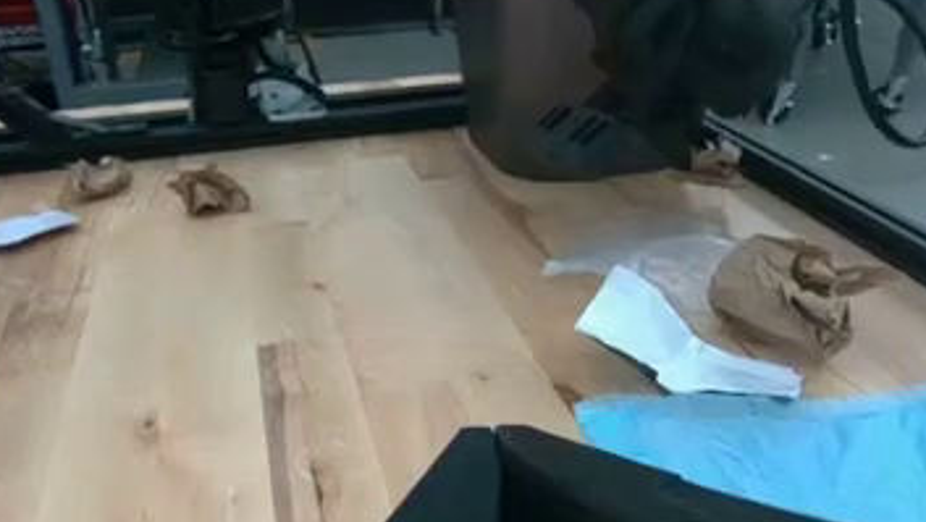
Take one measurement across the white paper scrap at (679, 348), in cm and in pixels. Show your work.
True span ≈ 8.8 cm
Edges: (596, 296), (754, 395)
Apparent span = √((754 - 596)² + (395 - 296)²) = 186 px
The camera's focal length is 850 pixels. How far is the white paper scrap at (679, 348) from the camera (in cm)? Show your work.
Depth = focal length · true span / apparent span = 850 · 8.8 / 186 = 40.2 cm
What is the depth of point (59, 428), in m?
0.38
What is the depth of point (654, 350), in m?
0.40
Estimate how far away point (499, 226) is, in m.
0.56
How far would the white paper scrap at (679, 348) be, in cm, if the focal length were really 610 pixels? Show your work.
Depth = focal length · true span / apparent span = 610 · 8.8 / 186 = 28.9 cm
